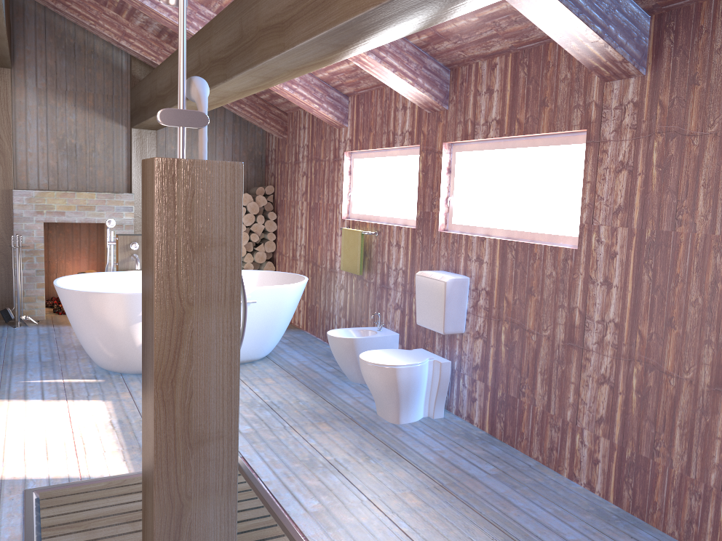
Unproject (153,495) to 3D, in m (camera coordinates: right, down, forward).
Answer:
(-0.62, 0.68, 1.94)

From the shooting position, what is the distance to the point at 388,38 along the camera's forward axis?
2400 mm

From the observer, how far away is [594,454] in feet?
10.2

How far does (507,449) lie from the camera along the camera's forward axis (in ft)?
11.9

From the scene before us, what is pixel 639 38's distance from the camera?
277cm

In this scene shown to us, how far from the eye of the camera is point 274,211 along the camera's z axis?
7337 millimetres

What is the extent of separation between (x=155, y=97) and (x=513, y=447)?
403cm

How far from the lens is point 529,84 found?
348 cm

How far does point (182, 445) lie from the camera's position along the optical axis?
1.95 m

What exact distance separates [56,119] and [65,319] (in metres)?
2.03

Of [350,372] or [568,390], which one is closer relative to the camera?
[568,390]

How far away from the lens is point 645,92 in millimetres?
2811

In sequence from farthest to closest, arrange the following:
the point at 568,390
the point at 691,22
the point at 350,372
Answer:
the point at 350,372, the point at 568,390, the point at 691,22

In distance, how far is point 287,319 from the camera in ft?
17.4

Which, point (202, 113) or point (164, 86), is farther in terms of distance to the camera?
point (164, 86)

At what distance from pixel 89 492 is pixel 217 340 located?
4.84ft

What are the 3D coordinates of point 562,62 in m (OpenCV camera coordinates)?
(1.02, -1.05, 3.26)

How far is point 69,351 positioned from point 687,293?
15.3ft

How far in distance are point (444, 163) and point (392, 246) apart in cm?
87

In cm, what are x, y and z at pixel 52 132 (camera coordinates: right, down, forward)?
(-312, -140, 653)

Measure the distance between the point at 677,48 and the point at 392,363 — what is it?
2204 mm

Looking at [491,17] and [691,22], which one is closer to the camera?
[691,22]

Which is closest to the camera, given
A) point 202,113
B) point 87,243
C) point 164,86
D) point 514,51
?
point 202,113
